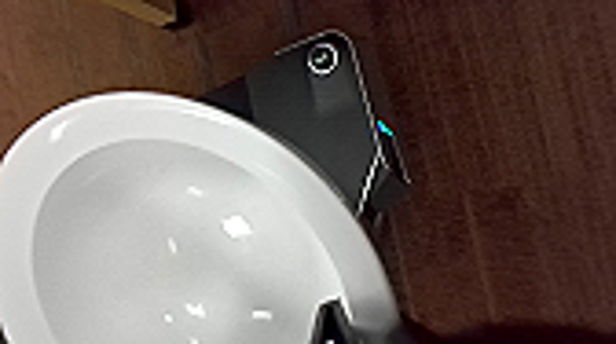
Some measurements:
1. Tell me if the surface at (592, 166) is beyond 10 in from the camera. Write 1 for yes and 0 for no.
1
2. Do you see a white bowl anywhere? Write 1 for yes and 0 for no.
1
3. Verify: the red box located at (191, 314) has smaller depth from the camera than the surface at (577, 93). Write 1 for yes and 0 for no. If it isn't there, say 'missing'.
missing
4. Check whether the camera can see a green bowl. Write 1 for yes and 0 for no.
0
